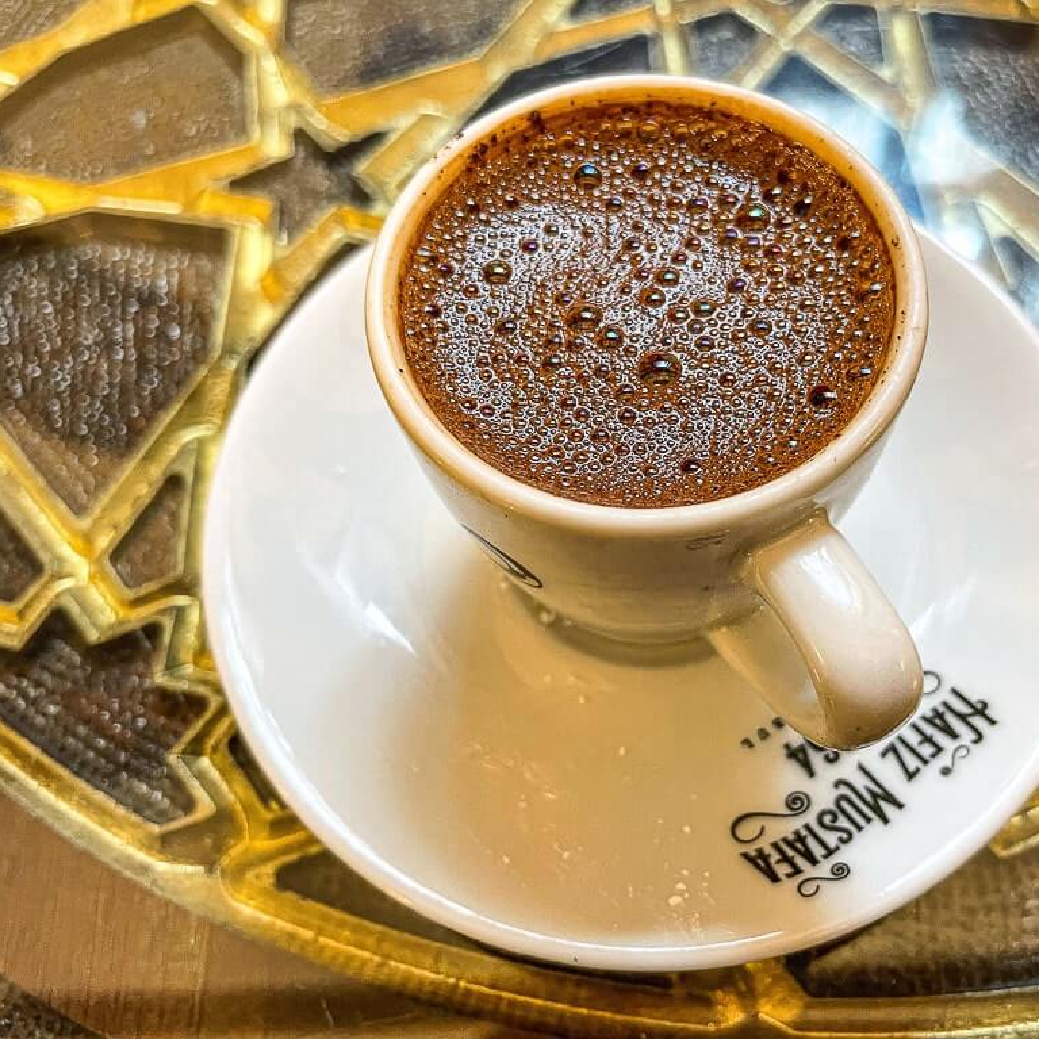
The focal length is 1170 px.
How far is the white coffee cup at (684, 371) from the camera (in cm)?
12.5
